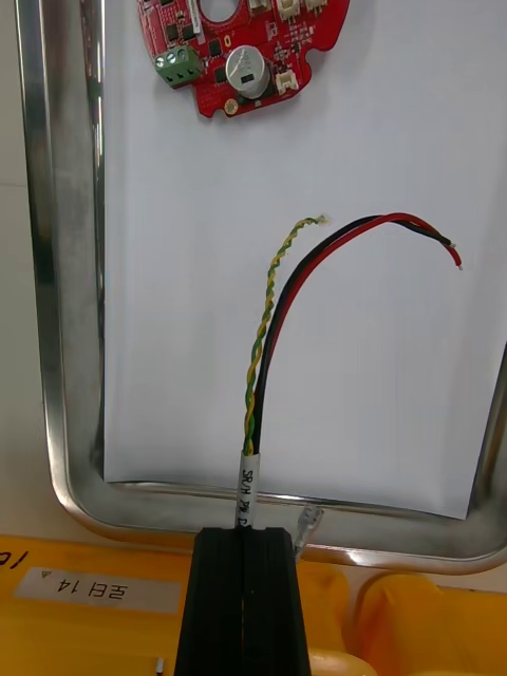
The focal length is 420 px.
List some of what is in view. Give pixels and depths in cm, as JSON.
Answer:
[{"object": "metal tray", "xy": [64, 317], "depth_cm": 19.9}, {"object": "round red circuit board", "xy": [242, 42], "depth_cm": 17.5}]

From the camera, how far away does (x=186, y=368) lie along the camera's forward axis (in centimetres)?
22.8

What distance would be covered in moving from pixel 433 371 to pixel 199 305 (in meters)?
0.13

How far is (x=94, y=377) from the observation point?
0.746 feet

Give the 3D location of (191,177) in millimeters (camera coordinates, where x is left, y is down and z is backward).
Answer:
(25, -77, -200)

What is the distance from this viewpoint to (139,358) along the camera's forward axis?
0.23 metres

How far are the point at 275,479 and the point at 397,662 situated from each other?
0.12 meters

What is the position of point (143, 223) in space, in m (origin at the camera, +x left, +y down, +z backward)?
(0.051, -0.057, -0.208)

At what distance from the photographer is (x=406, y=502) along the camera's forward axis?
24.3 cm

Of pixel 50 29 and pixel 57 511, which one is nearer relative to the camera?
pixel 50 29

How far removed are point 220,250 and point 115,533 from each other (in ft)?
0.55

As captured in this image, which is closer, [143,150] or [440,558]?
[143,150]

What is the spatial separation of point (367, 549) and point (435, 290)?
5.59 inches

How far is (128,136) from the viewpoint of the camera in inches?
7.75

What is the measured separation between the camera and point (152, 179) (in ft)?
0.66

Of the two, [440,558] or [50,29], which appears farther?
[440,558]

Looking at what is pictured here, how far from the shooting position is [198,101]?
0.19 m

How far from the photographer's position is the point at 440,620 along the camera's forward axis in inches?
9.26
